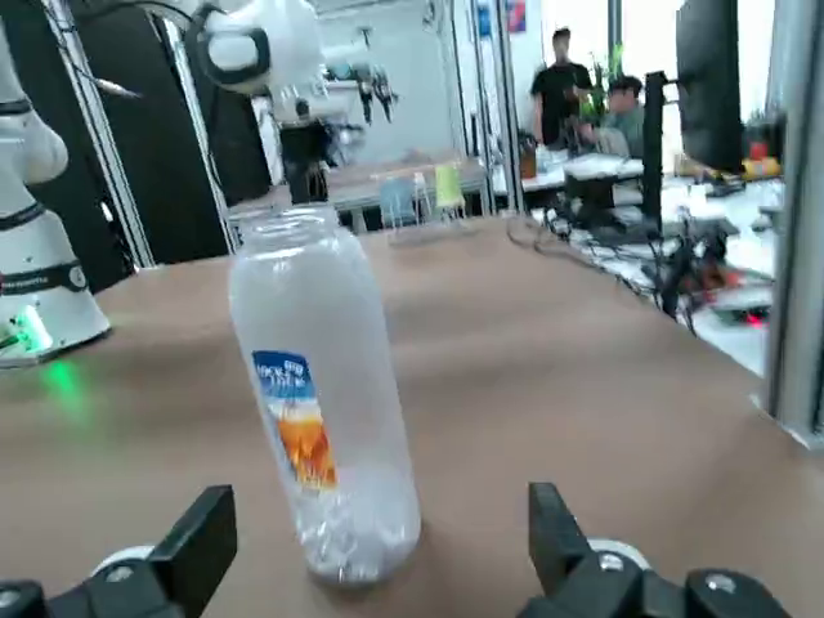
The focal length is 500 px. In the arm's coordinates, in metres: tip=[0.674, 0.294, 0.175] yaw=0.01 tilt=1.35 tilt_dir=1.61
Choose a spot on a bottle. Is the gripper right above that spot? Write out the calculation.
Bottle: at (304, 296)
Where the gripper would land: below the picture
Gap right in the picture: about -0.046 m
Gap up in the picture: about 0.124 m
Picture right, in the arm's axes = (cos(yaw), sin(yaw)) = (cos(0.01), sin(0.01)) = (1.000, 0.010)
Picture up, in the arm's axes = (-sin(yaw), cos(yaw)) = (-0.010, 1.000)
Move = gap right * picture right + gap up * picture up = -0.046 * (1.000, 0.010) + 0.124 * (-0.010, 1.000) = (-0.047, 0.124) m
Goal = tip + move = (0.674, 0.294) + (-0.047, 0.124) = (0.627, 0.418) m
Length of the move = sqrt((-0.047)^2 + 0.124^2) = 0.133 m
Lined up (within 0.02 m)? 0.133 >= 0.02, so no
